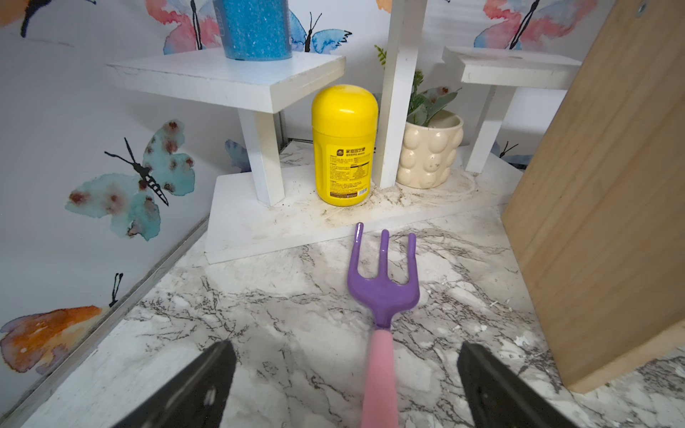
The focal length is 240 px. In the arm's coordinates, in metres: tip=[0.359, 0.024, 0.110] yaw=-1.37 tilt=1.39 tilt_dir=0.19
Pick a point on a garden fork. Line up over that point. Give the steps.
Garden fork: at (384, 274)
Where the gripper would land: below the image
Error right in the image: about 0.043 m
Error up in the image: about 0.116 m
Image right, in the arm's axes = (cos(yaw), sin(yaw)) = (cos(-1.37), sin(-1.37)) = (0.199, -0.980)
Image up, in the arm's axes = (-sin(yaw), cos(yaw)) = (0.980, 0.199)
Move = error right * image right + error up * image up = 0.043 * (0.199, -0.980) + 0.116 * (0.980, 0.199) = (0.122, -0.019) m
New position = tip + move = (0.359, 0.024) + (0.122, -0.019) = (0.481, 0.005) m
Length of the move = sqrt(0.122^2 + (-0.019)^2) = 0.123 m
Lined up before moving (within 0.02 m)? 0.123 >= 0.02, so no
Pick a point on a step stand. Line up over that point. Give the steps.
Step stand: at (229, 79)
Where the gripper would land: below the image
Error right in the image: about -0.081 m
Error up in the image: about 0.140 m
Image right, in the arm's axes = (cos(yaw), sin(yaw)) = (cos(-1.37), sin(-1.37)) = (0.199, -0.980)
Image up, in the arm's axes = (-sin(yaw), cos(yaw)) = (0.980, 0.199)
Move = error right * image right + error up * image up = -0.081 * (0.199, -0.980) + 0.140 * (0.980, 0.199) = (0.121, 0.107) m
New position = tip + move = (0.359, 0.024) + (0.121, 0.107) = (0.480, 0.131) m
Length of the move = sqrt(0.121^2 + 0.107^2) = 0.162 m
Lined up before moving (within 0.02 m)? 0.162 >= 0.02, so no
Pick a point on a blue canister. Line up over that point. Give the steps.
Blue canister: at (255, 29)
Where the gripper would land: below the image
Error right in the image: about -0.080 m
Error up in the image: about 0.210 m
Image right, in the arm's axes = (cos(yaw), sin(yaw)) = (cos(-1.37), sin(-1.37)) = (0.199, -0.980)
Image up, in the arm's axes = (-sin(yaw), cos(yaw)) = (0.980, 0.199)
Move = error right * image right + error up * image up = -0.080 * (0.199, -0.980) + 0.210 * (0.980, 0.199) = (0.190, 0.120) m
New position = tip + move = (0.359, 0.024) + (0.190, 0.120) = (0.549, 0.144) m
Length of the move = sqrt(0.190^2 + 0.120^2) = 0.225 m
Lined up before moving (within 0.02 m)? 0.225 >= 0.02, so no
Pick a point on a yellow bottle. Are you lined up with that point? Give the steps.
Yellow bottle: at (344, 144)
Where the gripper would land: below the image
Error right in the image: about -0.001 m
Error up in the image: about 0.198 m
Image right, in the arm's axes = (cos(yaw), sin(yaw)) = (cos(-1.37), sin(-1.37)) = (0.199, -0.980)
Image up, in the arm's axes = (-sin(yaw), cos(yaw)) = (0.980, 0.199)
Move = error right * image right + error up * image up = -0.001 * (0.199, -0.980) + 0.198 * (0.980, 0.199) = (0.194, 0.040) m
New position = tip + move = (0.359, 0.024) + (0.194, 0.040) = (0.553, 0.064) m
Length of the move = sqrt(0.194^2 + 0.040^2) = 0.198 m
Lined up (within 0.02 m)? 0.198 >= 0.02, so no
